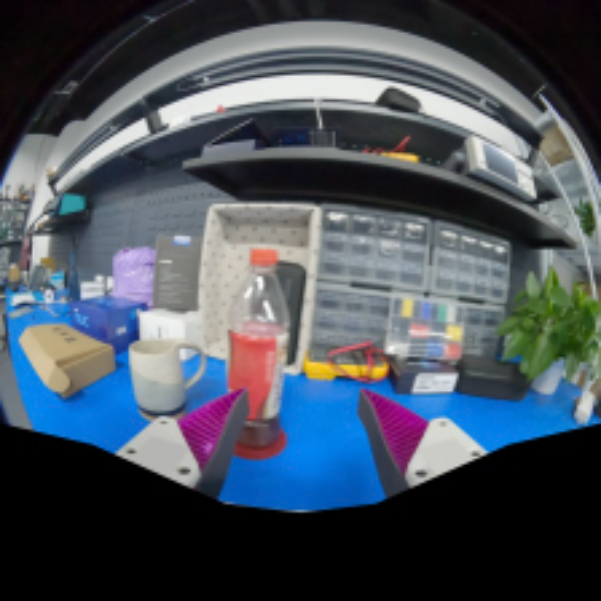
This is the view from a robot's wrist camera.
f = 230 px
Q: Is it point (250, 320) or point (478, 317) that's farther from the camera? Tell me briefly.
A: Point (478, 317) is further.
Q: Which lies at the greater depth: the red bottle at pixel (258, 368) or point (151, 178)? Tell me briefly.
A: Point (151, 178) is farther.
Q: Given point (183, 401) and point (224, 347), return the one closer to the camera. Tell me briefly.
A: Should be point (183, 401).
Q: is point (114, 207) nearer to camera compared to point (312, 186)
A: No.
